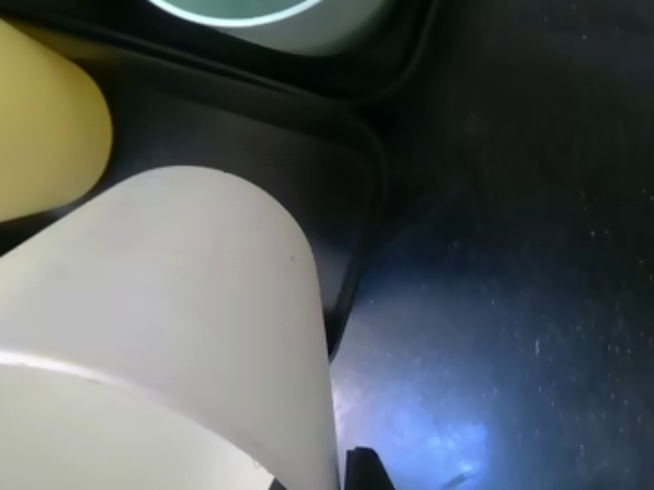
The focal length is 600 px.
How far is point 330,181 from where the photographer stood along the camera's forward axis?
20.7cm

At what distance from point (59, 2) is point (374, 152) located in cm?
12.9

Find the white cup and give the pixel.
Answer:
[88,416]

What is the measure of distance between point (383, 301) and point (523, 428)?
2.66 inches

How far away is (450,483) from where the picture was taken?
21.4 cm

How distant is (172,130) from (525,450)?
17.1 cm

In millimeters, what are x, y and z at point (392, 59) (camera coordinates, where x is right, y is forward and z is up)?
(22, 205, 63)

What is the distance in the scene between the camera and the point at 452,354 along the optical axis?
210 millimetres

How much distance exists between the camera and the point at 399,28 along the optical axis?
20.4 cm

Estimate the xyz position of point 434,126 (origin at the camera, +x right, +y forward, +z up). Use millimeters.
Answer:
(37, 204, 40)

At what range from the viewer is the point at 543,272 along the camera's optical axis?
20.2cm

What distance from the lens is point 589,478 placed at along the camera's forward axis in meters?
0.205

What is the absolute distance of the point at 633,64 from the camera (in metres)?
0.192

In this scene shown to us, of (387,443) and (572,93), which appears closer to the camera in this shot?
(572,93)

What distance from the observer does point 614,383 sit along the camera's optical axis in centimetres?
20.1

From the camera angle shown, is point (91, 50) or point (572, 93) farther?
point (91, 50)

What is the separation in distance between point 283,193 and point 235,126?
2.9 cm
